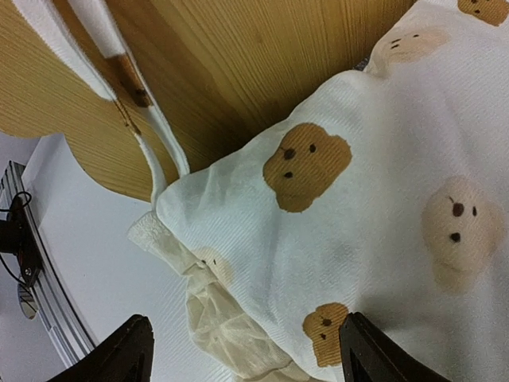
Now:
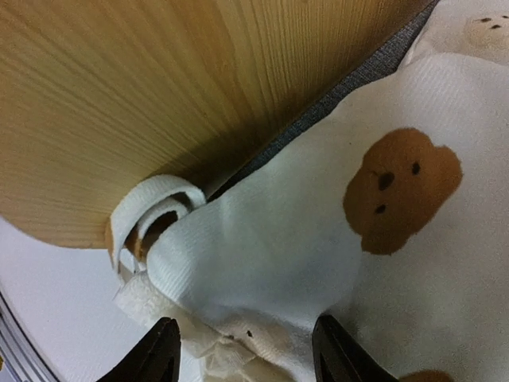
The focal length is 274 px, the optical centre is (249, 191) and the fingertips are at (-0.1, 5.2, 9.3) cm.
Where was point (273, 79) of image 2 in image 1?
[250, 92]
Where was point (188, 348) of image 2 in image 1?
[175, 266]
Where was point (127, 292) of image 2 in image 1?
[139, 224]
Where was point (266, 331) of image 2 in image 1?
[226, 264]
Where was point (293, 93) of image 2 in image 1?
[273, 100]
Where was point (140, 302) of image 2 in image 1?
[147, 231]
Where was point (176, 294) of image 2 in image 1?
[172, 225]
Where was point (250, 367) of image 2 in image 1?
[213, 290]
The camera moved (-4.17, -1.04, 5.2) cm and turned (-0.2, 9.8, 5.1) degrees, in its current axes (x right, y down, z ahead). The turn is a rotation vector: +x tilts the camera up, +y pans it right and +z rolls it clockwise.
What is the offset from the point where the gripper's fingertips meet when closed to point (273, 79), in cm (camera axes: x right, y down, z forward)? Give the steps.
Match in image 1: (250, 92)
Lens distortion: small
Corrected for the turn = (250, 92) rotated by (0.2, -9.8, -5.1) degrees = (194, 92)
Parallax in x = 194 − 273 = -79 px
Pixels from centre = 194 − 249 = -55 px
Depth = (focal length × move right − pixels from centre × move ahead) / parallax = (274 × (-4.17) − (-55) × 5.2) / (-79) = (-1142.58 − (-286)) / (-79) = -856.58 / (-79) = 10.8 cm
Right of the camera ≈ 1.0 cm
Down from the camera ≈ -4.7 cm
From the fingertips = (right, down, depth) − fingertips = (1.0, -4.7, 10.8) − (-0.1, 5.2, 9.3) = (1.1, -9.9, 1.5) cm
If I closed now, would that point be between the fingertips? no
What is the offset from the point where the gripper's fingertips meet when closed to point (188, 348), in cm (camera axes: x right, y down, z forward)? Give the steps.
Match in image 1: (175, 266)
Lens distortion: too large to triangulate
Depth by eye ≈ 9.8 cm
Right of the camera ≈ -2.5 cm
Down from the camera ≈ 6.5 cm
From the fingertips = (right, down, depth) − fingertips = (-2.5, 6.5, 9.8) − (-0.1, 5.2, 9.3) = (-2.4, 1.3, 0.5) cm
If I closed now, would that point be between the fingertips? maybe
